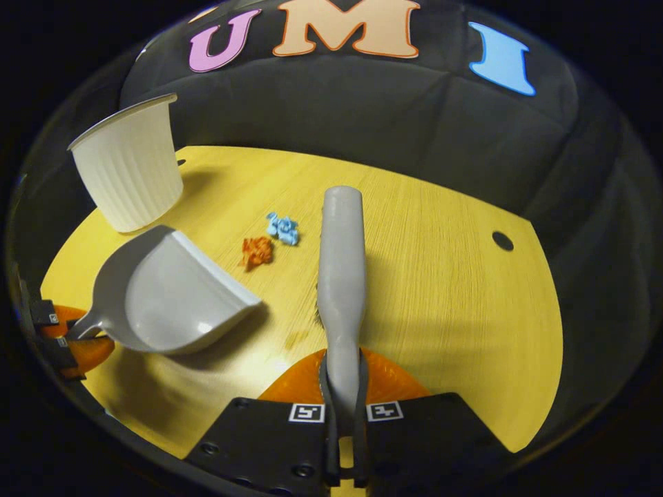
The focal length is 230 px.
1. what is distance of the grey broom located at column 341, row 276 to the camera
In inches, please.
Depth: 4.8in.
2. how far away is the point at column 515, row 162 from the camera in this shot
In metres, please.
0.316m from the camera.
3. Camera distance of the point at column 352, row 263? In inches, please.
Roughly 5.0in from the viewpoint.
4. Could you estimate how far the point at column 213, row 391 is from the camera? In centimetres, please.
14.5cm.
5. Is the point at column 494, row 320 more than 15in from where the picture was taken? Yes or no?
No
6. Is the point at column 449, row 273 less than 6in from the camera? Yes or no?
No
